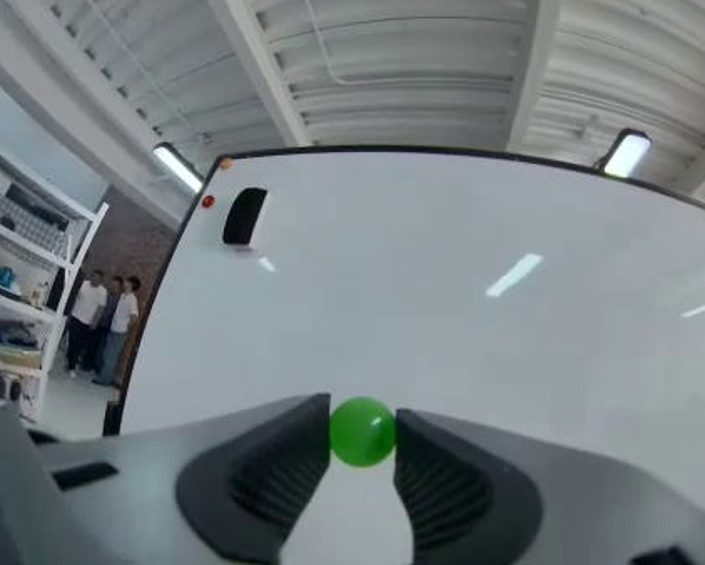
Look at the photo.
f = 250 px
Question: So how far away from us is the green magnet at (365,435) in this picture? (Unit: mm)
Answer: 104 mm

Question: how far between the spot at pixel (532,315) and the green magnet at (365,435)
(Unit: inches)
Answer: 11.6 in

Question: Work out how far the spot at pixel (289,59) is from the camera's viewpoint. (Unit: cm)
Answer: 128.9 cm

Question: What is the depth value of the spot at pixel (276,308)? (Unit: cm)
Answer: 36.1 cm

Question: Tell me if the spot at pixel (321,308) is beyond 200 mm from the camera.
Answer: yep

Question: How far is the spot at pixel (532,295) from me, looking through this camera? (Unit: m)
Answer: 0.296 m

